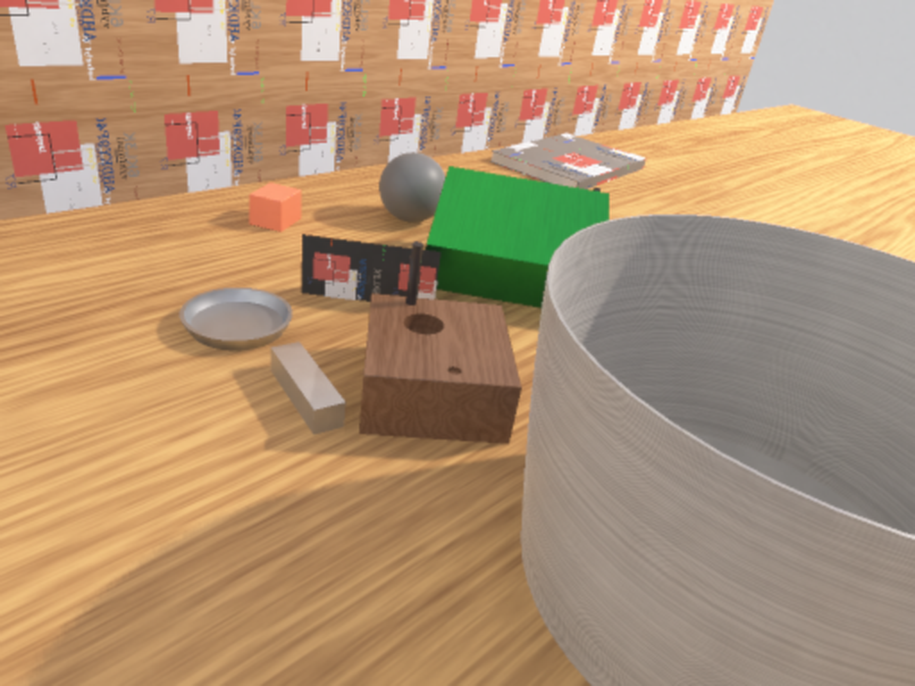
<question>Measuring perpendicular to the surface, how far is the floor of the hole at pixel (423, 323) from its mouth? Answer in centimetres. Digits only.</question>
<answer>1.0</answer>
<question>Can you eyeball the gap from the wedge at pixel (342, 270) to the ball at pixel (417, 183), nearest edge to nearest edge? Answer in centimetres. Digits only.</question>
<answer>13.8</answer>
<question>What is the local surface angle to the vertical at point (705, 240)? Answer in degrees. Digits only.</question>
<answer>3</answer>
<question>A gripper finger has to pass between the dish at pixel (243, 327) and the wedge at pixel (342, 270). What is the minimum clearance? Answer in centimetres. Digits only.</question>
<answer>3.0</answer>
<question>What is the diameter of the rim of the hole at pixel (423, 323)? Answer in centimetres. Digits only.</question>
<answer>2.6</answer>
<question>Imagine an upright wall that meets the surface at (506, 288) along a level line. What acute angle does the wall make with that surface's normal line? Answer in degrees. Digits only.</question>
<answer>72</answer>
